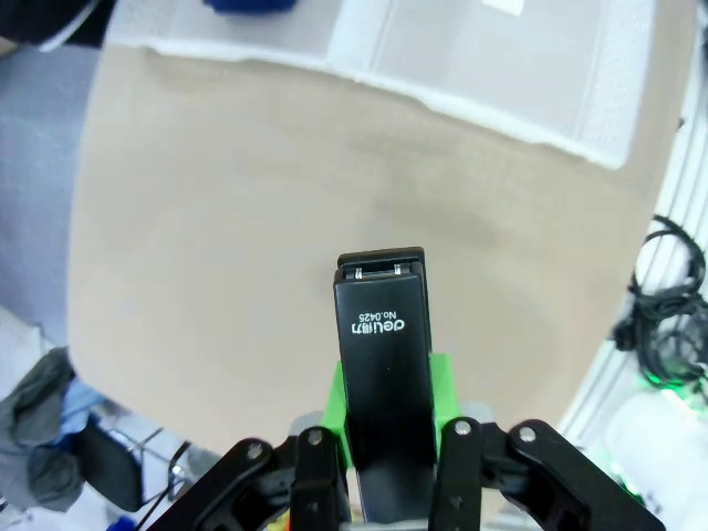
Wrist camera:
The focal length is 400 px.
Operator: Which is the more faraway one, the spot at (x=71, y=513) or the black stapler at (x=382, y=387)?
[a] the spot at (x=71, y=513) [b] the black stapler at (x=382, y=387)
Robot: a
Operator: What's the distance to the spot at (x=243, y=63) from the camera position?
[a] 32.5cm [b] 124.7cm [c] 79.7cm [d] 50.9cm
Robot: a
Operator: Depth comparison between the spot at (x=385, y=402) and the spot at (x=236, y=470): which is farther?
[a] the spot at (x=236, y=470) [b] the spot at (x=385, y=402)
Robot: b
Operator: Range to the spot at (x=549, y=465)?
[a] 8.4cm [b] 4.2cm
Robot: a
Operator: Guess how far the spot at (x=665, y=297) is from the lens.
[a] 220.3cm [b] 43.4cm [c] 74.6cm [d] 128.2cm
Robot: b
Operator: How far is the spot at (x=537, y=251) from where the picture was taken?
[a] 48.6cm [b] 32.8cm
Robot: b
